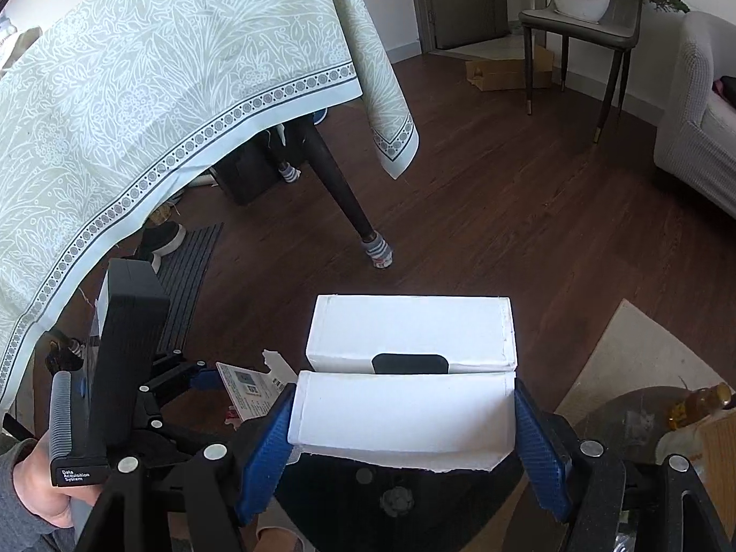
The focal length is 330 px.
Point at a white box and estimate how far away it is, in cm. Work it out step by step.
Pixel: (350, 327)
Opposite edges: (309, 333), (514, 336)
Size in pixels = sqrt((514 - 309)**2 + (336 - 333)**2) = 205 px
Real size ~ 7.3 cm
Distance from the camera = focal length * real size / size in pixels = 330 * 7.3 / 205 = 11.8 cm
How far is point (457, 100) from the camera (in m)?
1.220
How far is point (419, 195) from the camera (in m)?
0.889
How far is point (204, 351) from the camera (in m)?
0.707
